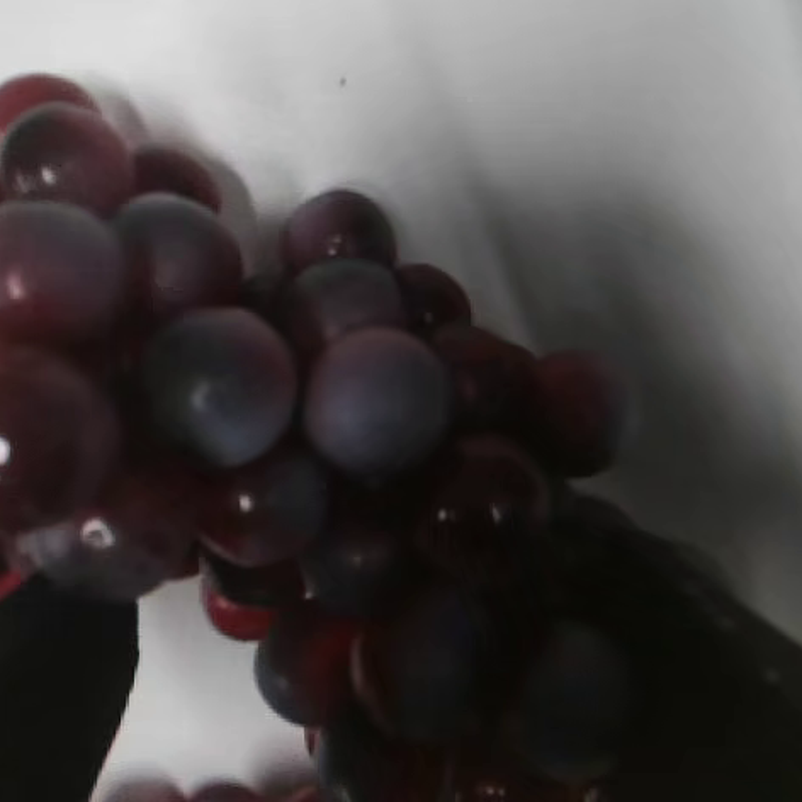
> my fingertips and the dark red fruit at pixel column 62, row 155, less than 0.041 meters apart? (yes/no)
no
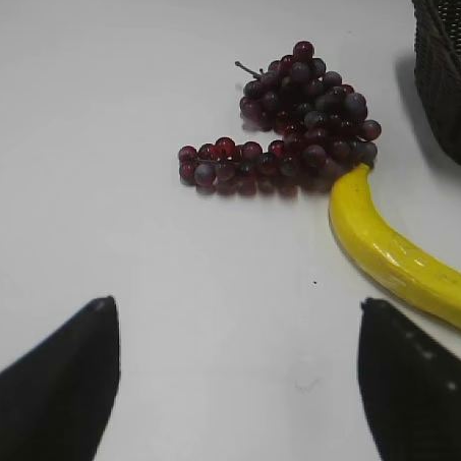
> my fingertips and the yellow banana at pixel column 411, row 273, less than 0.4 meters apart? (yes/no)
yes
